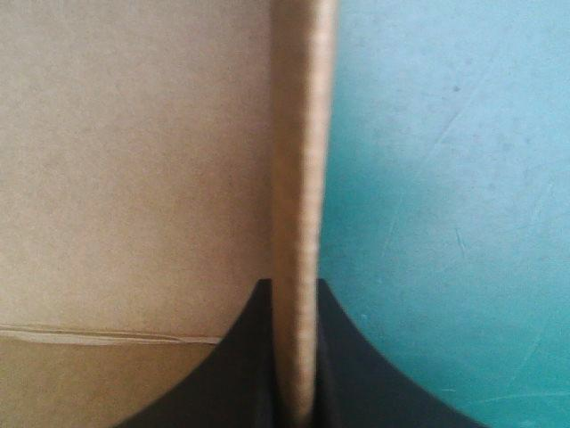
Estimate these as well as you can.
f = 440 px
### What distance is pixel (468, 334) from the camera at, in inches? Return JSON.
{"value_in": 6.9}

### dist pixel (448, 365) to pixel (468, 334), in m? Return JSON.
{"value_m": 0.015}

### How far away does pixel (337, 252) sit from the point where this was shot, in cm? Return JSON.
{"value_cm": 17.0}

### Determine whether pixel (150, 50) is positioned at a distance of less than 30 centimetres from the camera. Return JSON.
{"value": true}

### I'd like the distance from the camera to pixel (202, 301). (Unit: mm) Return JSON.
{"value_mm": 172}

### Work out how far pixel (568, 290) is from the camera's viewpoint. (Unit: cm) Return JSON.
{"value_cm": 16.7}

